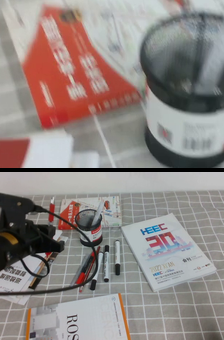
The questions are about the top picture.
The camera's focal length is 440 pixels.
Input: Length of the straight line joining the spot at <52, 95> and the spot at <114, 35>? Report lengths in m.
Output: 0.099
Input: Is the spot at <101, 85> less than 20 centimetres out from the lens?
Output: no
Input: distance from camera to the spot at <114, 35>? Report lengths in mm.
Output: 466
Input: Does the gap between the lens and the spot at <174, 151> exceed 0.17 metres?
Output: yes
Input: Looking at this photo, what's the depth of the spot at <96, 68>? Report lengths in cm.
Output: 43.5
